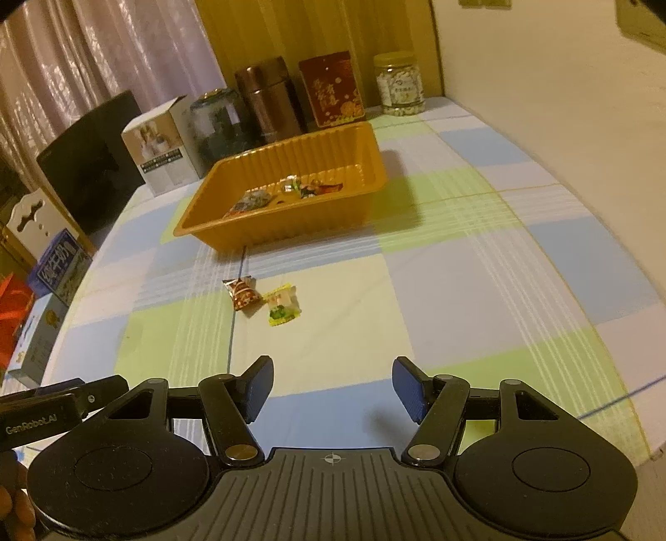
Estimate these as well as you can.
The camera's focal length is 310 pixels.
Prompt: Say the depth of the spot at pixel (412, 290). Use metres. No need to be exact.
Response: Approximately 0.29 metres.

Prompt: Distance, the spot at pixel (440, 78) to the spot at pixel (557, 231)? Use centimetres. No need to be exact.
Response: 55 centimetres or so.

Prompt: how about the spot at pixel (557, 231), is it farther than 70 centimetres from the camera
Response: no

